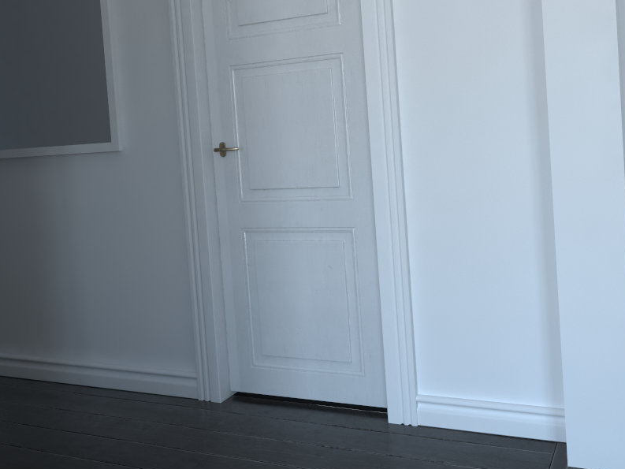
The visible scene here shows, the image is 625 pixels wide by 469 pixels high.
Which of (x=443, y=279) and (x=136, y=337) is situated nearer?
(x=443, y=279)

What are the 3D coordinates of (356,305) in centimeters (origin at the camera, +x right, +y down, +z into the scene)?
(18, 29, 293)

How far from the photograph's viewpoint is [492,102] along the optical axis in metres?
2.48

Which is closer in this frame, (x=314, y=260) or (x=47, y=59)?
(x=314, y=260)

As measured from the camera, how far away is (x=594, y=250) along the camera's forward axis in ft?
7.28

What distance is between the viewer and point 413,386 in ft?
9.11

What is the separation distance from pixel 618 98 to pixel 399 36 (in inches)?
33.8

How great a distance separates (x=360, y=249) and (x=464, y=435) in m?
0.81

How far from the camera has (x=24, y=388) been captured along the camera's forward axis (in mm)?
3623

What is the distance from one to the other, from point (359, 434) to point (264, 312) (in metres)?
0.68

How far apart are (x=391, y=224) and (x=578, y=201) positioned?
74cm

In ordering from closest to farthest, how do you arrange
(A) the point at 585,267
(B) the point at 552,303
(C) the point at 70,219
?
(A) the point at 585,267, (B) the point at 552,303, (C) the point at 70,219

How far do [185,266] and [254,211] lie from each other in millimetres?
428

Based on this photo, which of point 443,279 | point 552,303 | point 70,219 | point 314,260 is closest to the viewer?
point 552,303

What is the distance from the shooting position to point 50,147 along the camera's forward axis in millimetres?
3455

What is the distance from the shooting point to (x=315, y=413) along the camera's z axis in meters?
3.01

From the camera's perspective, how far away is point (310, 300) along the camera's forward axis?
302cm

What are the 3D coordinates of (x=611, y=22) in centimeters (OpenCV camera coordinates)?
(94, -66, 207)

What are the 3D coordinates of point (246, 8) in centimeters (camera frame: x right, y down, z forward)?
(-29, -98, 293)

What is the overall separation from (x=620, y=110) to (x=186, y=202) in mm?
1856

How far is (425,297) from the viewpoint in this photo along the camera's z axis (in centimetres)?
272

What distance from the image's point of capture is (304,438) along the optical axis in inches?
110
